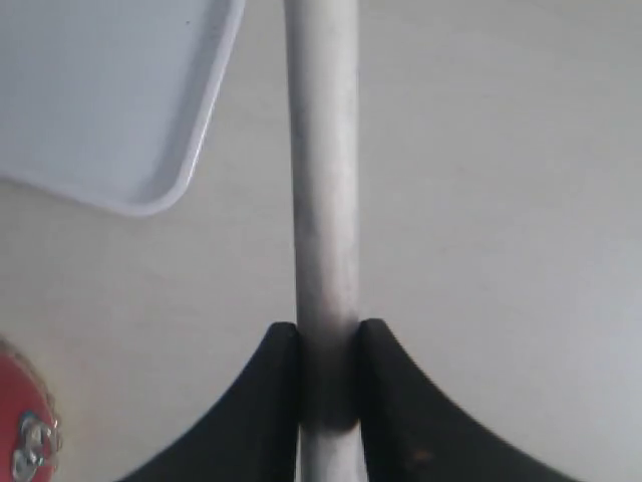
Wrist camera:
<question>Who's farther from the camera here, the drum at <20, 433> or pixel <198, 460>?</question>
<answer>The drum at <20, 433></answer>
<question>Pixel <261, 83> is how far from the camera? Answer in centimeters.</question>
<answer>Roughly 26.1 centimeters</answer>
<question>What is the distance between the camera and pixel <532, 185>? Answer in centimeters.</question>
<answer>Roughly 26.7 centimeters</answer>
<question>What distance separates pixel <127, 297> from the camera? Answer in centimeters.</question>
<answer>Roughly 27.4 centimeters</answer>
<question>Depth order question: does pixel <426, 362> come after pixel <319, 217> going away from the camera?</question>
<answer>Yep</answer>
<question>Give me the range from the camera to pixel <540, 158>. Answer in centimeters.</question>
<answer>Roughly 26.5 centimeters</answer>
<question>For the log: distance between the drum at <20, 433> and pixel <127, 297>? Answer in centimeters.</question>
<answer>Roughly 7.8 centimeters</answer>
